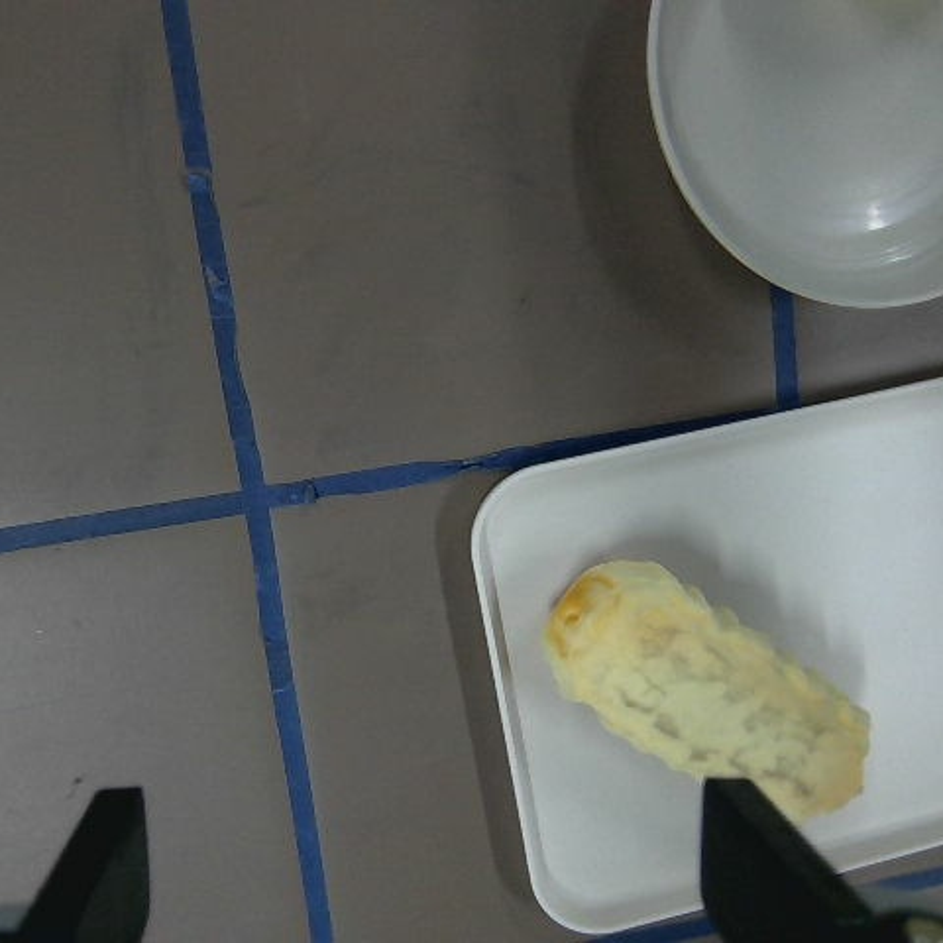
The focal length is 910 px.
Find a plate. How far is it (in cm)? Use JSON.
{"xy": [814, 122], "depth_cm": 38.3}
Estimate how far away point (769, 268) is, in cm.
37.4
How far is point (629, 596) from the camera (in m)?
0.37
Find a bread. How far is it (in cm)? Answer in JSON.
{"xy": [674, 676], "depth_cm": 36.8}
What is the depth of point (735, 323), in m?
0.40
